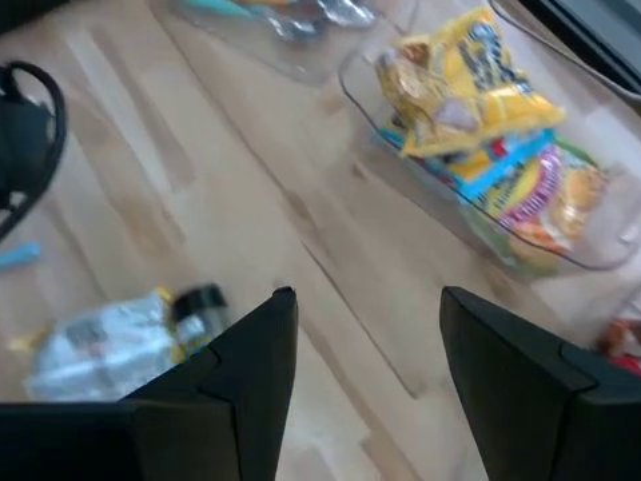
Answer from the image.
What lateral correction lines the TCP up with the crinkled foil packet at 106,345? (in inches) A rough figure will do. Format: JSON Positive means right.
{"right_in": -8}

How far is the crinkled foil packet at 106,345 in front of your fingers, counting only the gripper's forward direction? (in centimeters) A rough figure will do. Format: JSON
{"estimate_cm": 19}

